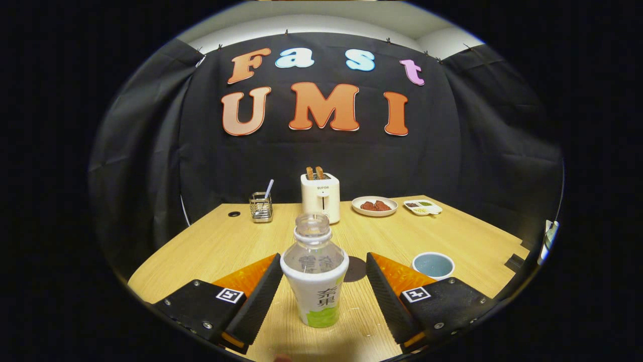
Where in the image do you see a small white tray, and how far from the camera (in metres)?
(423, 207), 0.608 metres

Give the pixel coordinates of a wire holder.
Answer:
[260,206]

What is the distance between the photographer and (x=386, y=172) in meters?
0.848

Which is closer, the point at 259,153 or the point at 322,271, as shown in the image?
the point at 322,271

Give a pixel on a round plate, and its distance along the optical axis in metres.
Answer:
[374, 206], 0.649 metres

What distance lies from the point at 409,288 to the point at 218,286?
123 millimetres

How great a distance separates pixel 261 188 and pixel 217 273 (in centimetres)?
57.1

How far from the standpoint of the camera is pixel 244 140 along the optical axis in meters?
0.725

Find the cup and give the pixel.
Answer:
[433, 265]

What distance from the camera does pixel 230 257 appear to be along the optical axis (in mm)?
331

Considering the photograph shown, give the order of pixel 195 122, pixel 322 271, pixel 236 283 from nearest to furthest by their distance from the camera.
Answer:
pixel 236 283 < pixel 322 271 < pixel 195 122

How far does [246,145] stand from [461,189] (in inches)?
57.00

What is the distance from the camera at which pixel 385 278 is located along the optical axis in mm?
97

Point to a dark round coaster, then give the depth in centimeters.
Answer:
(355, 269), 30.9 centimeters

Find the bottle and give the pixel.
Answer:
(315, 274)

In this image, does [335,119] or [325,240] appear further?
[335,119]

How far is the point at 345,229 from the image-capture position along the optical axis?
0.504 metres

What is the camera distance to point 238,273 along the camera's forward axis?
99 millimetres

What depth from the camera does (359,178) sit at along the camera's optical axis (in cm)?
82.9

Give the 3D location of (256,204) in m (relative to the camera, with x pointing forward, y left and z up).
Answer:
(0.519, 0.233, -0.067)

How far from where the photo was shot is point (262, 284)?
0.091 metres

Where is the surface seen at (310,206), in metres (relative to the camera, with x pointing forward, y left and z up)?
(0.509, 0.047, -0.067)

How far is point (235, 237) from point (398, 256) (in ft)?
1.506
